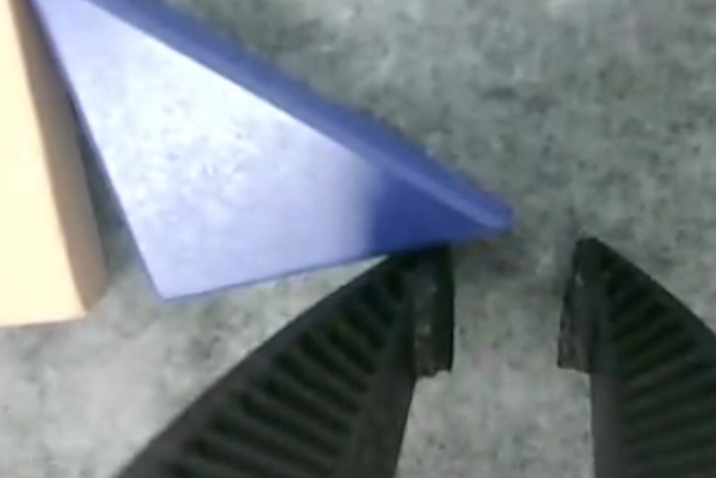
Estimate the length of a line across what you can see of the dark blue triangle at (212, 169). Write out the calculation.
Actual size ~ 3.1 cm
Opposite edges: (151, 277), (272, 67)
Size in pixels = sqrt((272 - 151)**2 + (277 - 67)**2) = 242 px
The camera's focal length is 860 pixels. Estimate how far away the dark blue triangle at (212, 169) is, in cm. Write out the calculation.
Depth = focal length * actual size / size in pixels = 860 * 3.1 / 242 = 11.0 cm
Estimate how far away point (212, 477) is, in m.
0.08
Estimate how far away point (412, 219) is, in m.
0.11
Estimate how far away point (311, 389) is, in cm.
9.3
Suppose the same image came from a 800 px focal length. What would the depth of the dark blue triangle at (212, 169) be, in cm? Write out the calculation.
Depth = focal length * actual size / size in pixels = 800 * 3.1 / 242 = 10.2 cm
